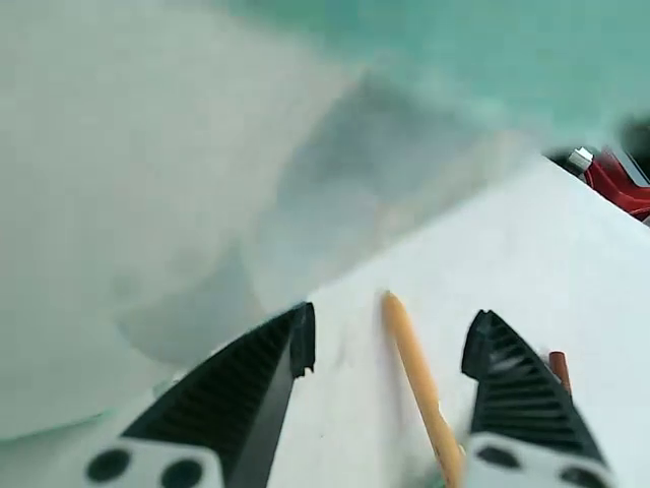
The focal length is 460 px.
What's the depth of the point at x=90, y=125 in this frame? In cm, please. 23.9
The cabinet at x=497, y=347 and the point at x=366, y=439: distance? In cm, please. No cabinet in view
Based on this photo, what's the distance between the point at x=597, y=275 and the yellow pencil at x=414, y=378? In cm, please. 20.0
